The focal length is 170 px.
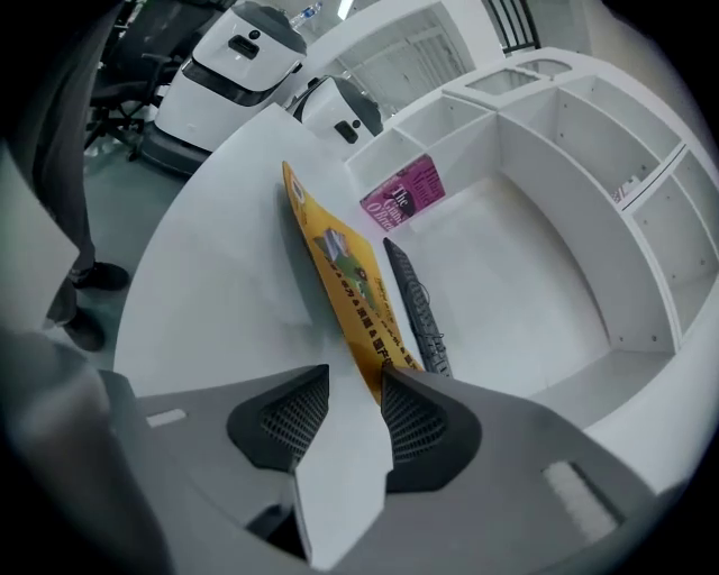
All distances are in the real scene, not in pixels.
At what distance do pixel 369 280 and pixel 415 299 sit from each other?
0.18 meters

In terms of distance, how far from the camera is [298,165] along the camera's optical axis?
27.1 centimetres

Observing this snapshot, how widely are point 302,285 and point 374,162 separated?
2.315 feet

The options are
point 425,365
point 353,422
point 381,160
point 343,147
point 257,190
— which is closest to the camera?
point 353,422

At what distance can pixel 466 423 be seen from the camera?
1.68 inches

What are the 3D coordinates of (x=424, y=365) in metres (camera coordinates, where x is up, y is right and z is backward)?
(-0.169, 0.137, -0.320)

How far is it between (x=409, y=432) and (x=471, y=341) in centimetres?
48.5

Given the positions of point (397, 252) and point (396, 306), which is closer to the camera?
point (396, 306)

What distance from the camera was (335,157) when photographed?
0.55 m

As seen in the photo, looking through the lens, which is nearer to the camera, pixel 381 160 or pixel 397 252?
pixel 397 252

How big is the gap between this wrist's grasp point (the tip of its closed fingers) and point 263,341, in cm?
6.1

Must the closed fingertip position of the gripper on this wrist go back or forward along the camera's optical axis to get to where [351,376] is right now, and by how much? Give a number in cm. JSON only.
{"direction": "forward", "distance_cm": 5.0}

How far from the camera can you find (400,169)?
0.42 m

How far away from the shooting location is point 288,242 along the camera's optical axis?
0.560 feet

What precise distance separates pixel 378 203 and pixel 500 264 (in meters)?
0.43

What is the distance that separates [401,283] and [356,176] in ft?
1.65

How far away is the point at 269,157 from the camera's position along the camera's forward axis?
0.20 metres

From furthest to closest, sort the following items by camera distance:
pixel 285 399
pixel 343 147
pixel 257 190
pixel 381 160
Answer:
1. pixel 343 147
2. pixel 381 160
3. pixel 257 190
4. pixel 285 399

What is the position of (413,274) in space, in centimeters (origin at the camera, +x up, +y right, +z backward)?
(3.2, 17.7, -52.2)

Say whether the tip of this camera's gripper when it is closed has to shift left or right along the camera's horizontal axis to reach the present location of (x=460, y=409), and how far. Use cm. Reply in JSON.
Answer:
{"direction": "right", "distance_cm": 4.6}

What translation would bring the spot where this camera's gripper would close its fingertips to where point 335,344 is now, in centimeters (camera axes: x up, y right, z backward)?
(-0.6, -1.6, -5.4)

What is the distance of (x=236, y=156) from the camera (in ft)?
0.49

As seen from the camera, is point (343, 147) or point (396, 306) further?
point (343, 147)

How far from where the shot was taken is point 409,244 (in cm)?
67.1

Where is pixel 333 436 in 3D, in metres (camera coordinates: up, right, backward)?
(-0.123, -0.021, -0.109)

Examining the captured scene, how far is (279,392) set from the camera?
0.06 meters

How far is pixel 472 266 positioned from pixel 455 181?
11.64 inches
